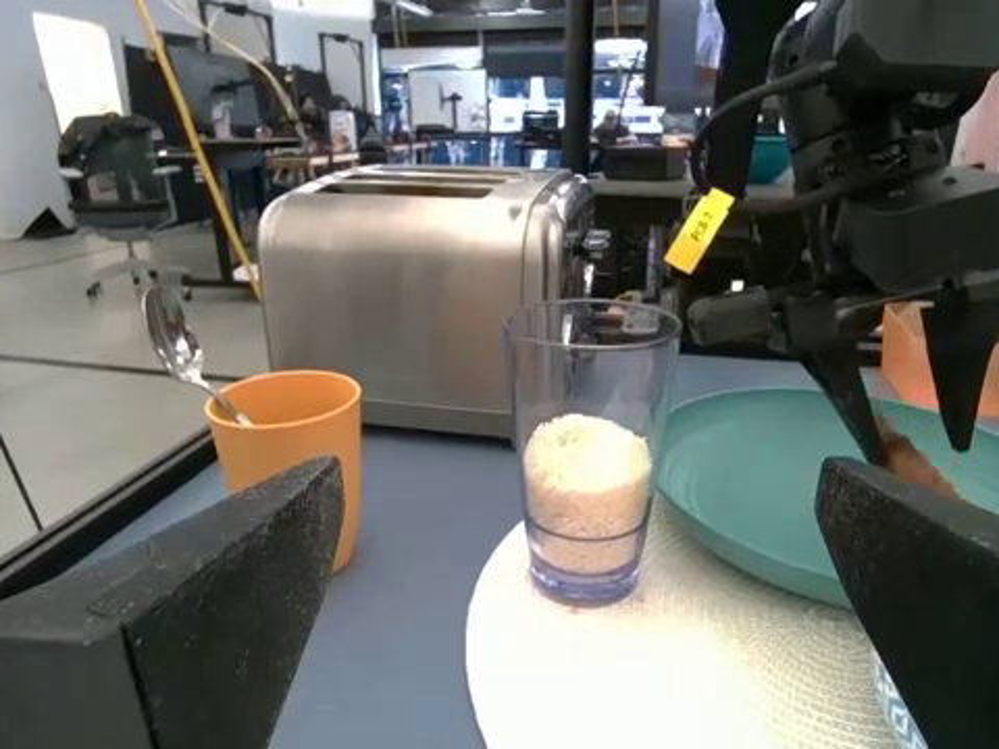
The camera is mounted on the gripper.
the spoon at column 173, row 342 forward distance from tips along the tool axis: 24 cm
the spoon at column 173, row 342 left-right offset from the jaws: 19 cm to the left
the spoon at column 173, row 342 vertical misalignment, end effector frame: 4 cm down
